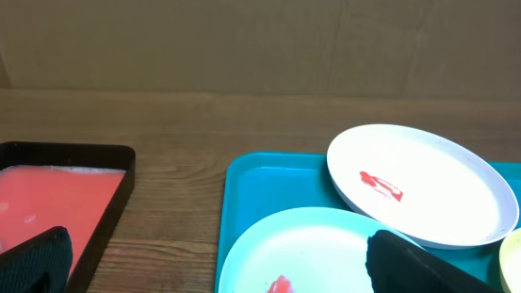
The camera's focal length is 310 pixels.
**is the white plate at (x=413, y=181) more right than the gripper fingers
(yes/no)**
Yes

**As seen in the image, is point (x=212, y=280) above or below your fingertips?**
Below

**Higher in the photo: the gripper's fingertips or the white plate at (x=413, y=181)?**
The white plate at (x=413, y=181)

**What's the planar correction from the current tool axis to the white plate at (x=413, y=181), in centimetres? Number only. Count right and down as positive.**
[22.6, 13.3]

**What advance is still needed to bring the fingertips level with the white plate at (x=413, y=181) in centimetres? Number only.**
22.6

